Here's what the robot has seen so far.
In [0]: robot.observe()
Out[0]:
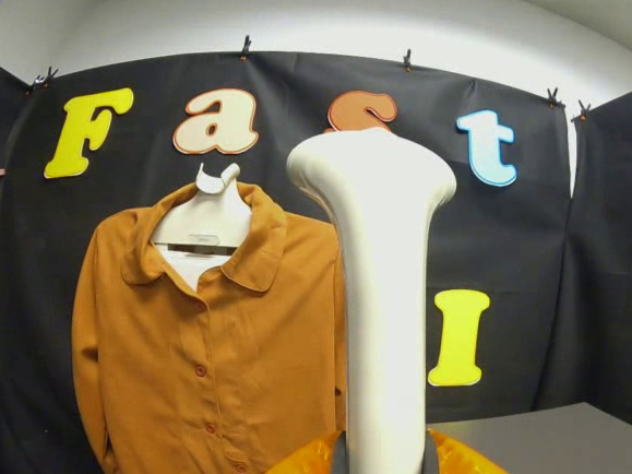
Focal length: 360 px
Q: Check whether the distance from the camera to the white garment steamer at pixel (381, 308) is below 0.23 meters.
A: Yep
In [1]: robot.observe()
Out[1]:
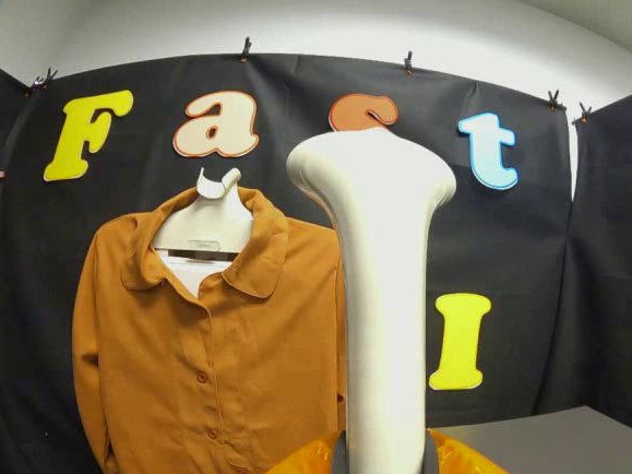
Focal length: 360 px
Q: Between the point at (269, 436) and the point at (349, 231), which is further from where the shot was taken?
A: It's the point at (269, 436).
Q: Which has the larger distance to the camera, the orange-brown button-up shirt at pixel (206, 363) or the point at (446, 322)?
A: It's the point at (446, 322).
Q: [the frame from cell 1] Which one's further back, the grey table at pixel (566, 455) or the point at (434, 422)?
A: It's the point at (434, 422).
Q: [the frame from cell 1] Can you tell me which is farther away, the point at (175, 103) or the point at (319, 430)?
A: The more distant is the point at (175, 103).
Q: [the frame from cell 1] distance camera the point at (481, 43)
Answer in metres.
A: I'd estimate 1.058 meters.
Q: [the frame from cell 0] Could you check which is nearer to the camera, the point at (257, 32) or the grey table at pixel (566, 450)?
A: Pretty sure it's the grey table at pixel (566, 450).
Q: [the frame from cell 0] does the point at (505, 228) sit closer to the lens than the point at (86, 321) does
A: Nope
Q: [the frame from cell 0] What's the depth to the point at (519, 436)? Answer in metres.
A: Maybe 0.436 meters.
